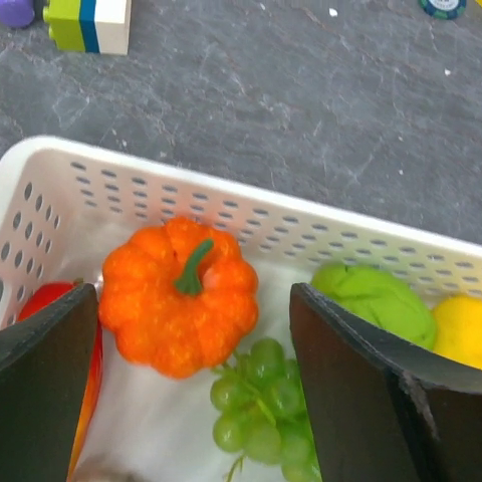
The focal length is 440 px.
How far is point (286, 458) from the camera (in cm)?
20.1
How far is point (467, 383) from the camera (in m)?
0.066
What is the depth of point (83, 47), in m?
0.296
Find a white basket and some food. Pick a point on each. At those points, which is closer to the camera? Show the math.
White basket: pixel (76, 193), depth ≈ 23.5 cm
Food: pixel (180, 281), depth ≈ 20.4 cm
Compare the depths: 20.4 < 23.5
Answer: food
